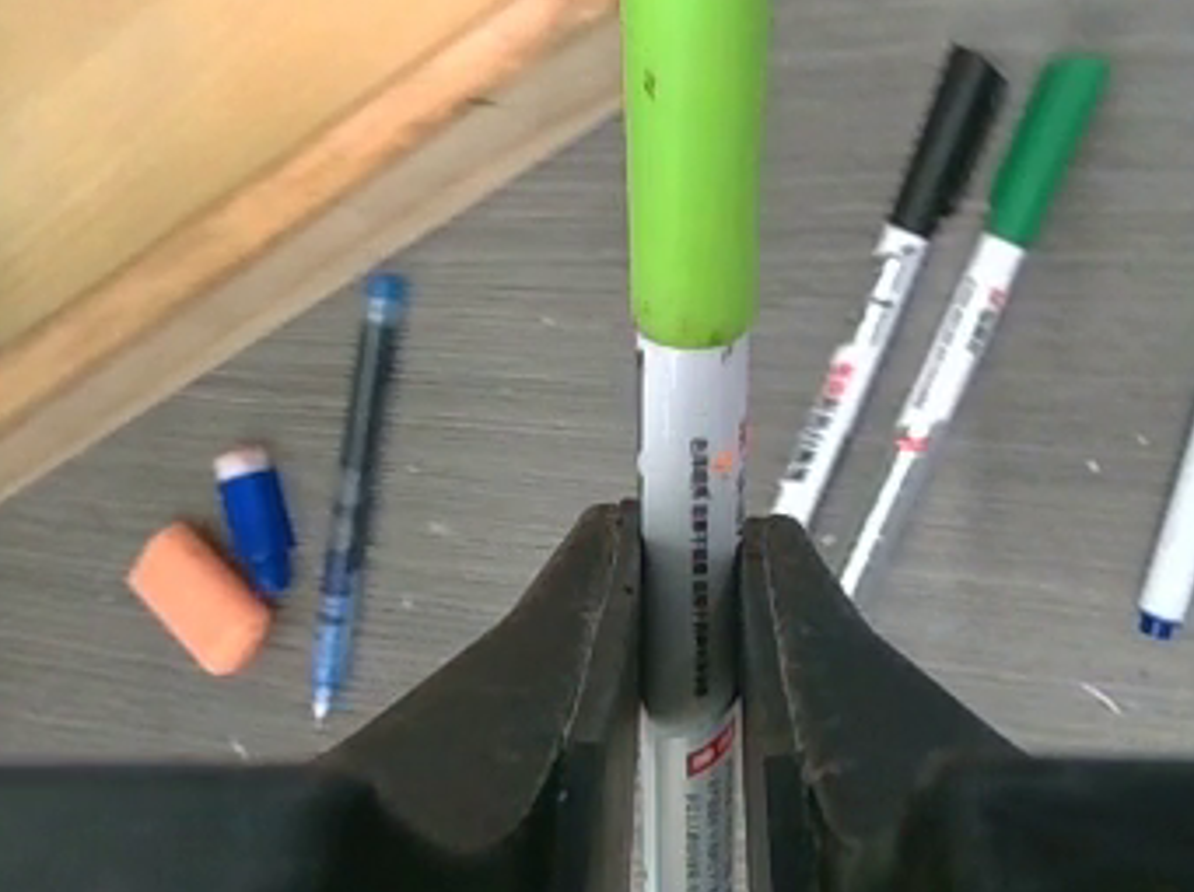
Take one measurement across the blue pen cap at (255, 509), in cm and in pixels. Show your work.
Physical size ≈ 4.2 cm
Endpoints: (240, 448), (277, 597)
Apparent size = √((277 - 240)² + (597 - 448)²) = 154 px
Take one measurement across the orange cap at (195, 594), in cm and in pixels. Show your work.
Physical size ≈ 4.3 cm
Endpoints: (148, 543), (253, 656)
Apparent size = √((253 - 148)² + (656 - 543)²) = 154 px
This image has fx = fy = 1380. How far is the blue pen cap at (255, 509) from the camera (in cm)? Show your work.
Distance from the camera = focal length · physical size / apparent size = 1380 · 4.2 / 154 = 37.6 cm
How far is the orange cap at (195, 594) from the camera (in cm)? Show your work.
Distance from the camera = focal length · physical size / apparent size = 1380 · 4.3 / 154 = 38.5 cm
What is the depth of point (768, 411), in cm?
32.6
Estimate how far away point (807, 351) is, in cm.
32.2
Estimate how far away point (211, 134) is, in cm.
37.8
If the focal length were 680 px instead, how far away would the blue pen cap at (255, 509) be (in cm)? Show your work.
Distance from the camera = focal length · physical size / apparent size = 680 · 4.2 / 154 = 18.5 cm
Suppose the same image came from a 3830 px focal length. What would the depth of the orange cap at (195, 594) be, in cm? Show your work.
Distance from the camera = focal length · physical size / apparent size = 3830 · 4.3 / 154 = 106.9 cm
